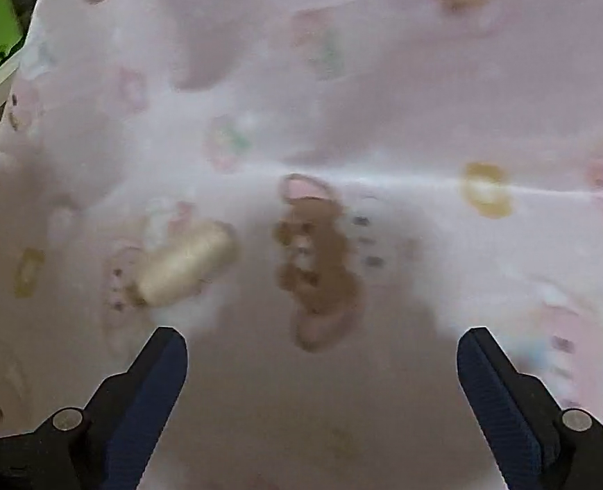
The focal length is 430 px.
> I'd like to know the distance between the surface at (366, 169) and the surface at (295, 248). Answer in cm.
5.6 cm
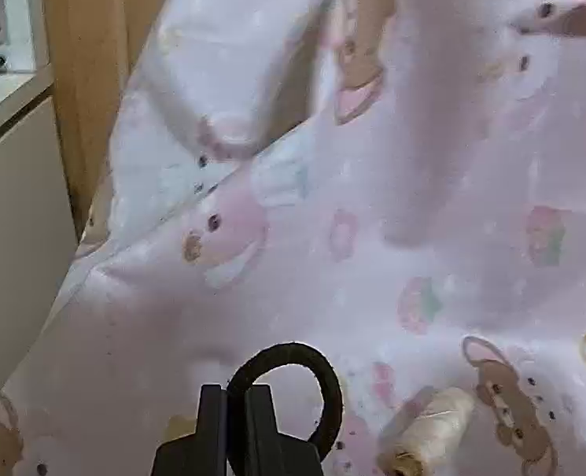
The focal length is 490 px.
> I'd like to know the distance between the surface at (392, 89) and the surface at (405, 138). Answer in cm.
2.4 cm
